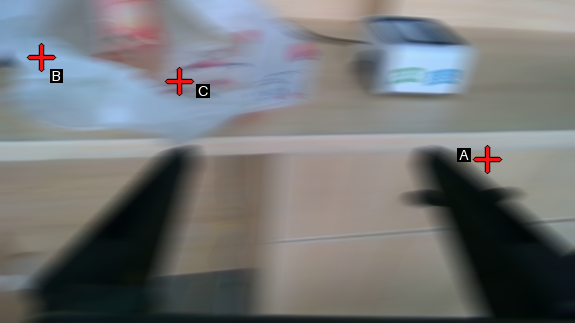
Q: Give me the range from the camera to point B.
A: Seen from the camera, point B lies at a depth of 6.3 inches.
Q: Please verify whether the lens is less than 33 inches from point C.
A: Yes.
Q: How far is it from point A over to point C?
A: The actual distance between point A and point C is close to 16.4 inches.
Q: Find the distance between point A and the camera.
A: The estimated depth of point A from the camera is 15.0 inches.
